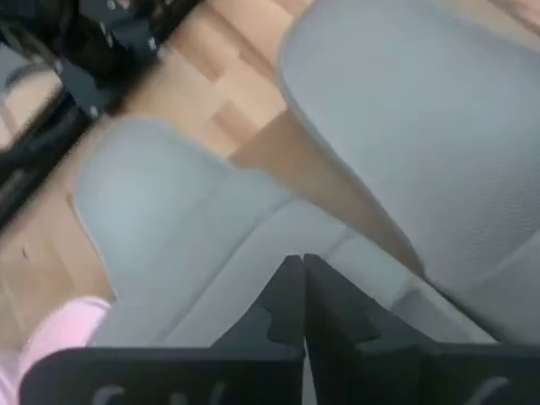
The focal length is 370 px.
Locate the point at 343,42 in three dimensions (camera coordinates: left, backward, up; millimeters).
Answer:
(-33, -164, 72)

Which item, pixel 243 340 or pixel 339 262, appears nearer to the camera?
pixel 243 340

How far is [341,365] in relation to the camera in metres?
0.07

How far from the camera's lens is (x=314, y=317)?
3.32 inches

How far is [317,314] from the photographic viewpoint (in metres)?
0.08

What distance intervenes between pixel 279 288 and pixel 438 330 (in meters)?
0.05

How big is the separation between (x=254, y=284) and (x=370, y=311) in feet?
0.18

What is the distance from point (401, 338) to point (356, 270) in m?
0.05

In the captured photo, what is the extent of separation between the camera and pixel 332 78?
16.2cm

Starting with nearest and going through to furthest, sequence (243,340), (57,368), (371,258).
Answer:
(57,368)
(243,340)
(371,258)

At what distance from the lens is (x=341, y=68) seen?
0.16m

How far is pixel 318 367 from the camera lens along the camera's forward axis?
3.29 inches

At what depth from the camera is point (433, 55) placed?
149 millimetres

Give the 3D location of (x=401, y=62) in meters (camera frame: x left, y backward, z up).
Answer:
(-0.055, -0.153, 0.059)

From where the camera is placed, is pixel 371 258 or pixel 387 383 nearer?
pixel 387 383

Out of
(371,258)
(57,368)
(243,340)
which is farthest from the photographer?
(371,258)

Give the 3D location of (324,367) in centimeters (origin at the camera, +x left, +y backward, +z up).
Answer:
(-1.2, -7.9, -3.6)

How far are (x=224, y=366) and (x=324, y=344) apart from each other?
0.05 meters

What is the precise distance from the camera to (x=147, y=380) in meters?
0.04

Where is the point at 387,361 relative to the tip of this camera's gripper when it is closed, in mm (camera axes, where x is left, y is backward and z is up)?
(-6, 59, -3)

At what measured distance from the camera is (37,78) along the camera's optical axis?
0.44 m

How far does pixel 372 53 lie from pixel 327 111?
0.03 m

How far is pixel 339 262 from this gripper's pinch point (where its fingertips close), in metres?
0.01

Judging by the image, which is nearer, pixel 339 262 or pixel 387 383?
pixel 387 383

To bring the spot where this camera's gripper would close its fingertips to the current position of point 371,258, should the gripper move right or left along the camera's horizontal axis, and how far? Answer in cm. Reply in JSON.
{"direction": "right", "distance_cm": 2.0}
